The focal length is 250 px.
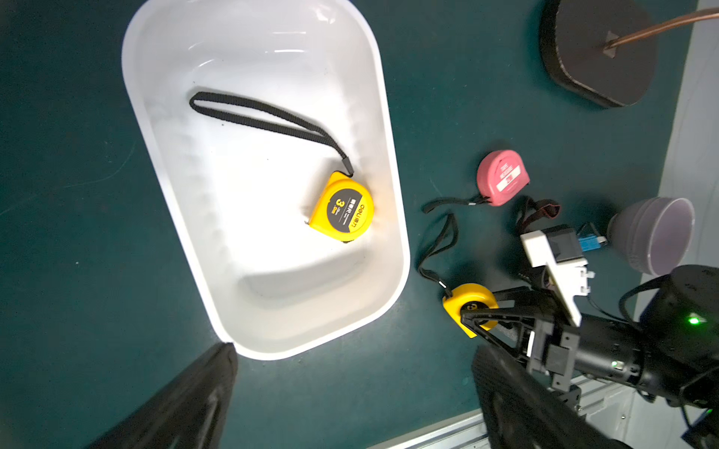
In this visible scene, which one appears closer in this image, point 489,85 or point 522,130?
point 489,85

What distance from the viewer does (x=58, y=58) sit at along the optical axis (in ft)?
0.58

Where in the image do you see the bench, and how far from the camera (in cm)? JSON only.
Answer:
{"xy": [447, 116], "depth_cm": 28.5}

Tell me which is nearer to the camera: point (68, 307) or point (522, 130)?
point (68, 307)

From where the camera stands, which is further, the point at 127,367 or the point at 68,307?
the point at 127,367

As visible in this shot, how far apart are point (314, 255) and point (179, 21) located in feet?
0.64

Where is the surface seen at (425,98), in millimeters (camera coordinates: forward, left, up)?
(273, -75, 121)

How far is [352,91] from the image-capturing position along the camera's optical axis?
22.2 centimetres

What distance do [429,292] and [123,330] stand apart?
1.022ft

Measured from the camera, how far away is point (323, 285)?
266mm

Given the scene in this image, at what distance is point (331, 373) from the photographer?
0.29 m

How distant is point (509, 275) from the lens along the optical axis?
36.0 cm

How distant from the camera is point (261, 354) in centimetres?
19.3

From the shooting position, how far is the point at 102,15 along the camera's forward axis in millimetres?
180

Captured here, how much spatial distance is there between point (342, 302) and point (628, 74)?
484 millimetres

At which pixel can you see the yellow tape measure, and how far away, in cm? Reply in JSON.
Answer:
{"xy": [467, 301], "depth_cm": 30.4}

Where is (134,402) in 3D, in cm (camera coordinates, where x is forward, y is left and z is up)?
(23.0, 20.3, -15.9)

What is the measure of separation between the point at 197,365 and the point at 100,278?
0.20m

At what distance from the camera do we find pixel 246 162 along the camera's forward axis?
0.735ft
